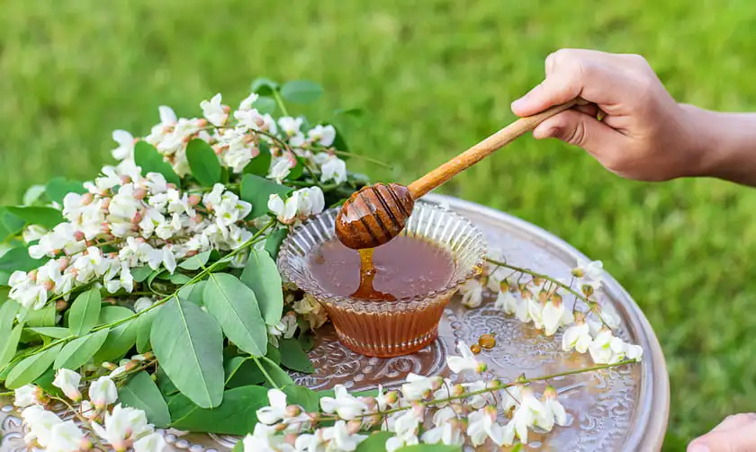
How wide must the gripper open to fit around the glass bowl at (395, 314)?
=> 10.0 centimeters
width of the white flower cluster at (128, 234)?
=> 6.5 centimeters
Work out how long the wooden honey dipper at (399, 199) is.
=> 14.4 centimeters
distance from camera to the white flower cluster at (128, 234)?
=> 64.5 centimeters
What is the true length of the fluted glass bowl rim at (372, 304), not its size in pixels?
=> 10.5 centimeters
